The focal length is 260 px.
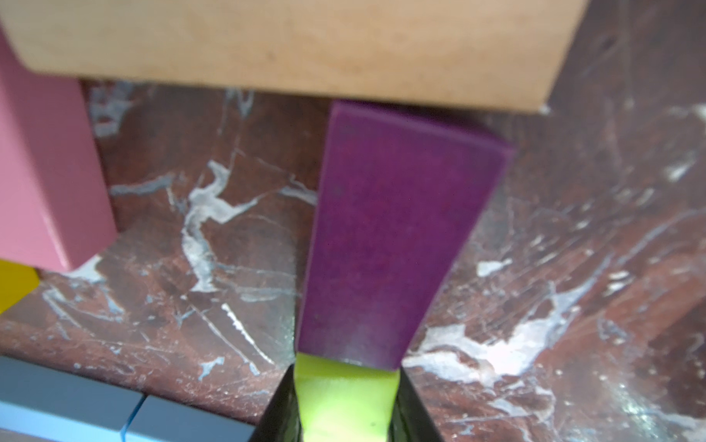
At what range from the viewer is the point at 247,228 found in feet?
0.223

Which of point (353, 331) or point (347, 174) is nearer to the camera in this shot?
point (347, 174)

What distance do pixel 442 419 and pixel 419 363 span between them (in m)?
0.040

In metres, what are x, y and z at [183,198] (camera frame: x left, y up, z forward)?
(0.043, 0.005, 0.064)

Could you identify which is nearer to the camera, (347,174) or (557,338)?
(347,174)

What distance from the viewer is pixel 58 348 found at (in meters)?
0.104

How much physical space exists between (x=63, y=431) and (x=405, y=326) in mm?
160

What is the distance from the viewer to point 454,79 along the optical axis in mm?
36

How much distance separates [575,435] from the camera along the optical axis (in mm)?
111

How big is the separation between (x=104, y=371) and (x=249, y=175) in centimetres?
12.3

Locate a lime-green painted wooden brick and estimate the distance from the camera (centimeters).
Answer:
[342,390], 7.9 centimeters

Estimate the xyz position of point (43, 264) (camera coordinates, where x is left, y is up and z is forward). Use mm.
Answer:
(72, -9, 58)

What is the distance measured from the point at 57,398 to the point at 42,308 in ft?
0.143

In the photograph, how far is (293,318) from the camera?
85 millimetres

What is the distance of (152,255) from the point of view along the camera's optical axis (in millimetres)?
75

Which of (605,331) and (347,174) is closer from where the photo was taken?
(347,174)

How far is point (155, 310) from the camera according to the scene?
0.087 m

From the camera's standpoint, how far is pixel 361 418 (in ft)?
0.289
